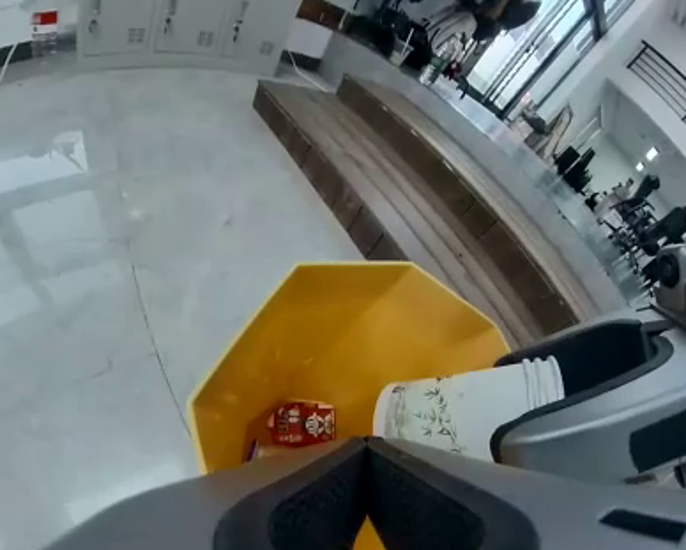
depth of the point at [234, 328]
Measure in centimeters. Around 41.2 centimeters.
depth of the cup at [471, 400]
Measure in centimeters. Around 11.9 centimeters.
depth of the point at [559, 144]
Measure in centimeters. Around 480.9 centimeters.
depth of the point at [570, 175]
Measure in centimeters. Around 497.4 centimeters.
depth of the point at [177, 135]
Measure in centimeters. Around 67.1 centimeters.
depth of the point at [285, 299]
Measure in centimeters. Around 16.4 centimeters.
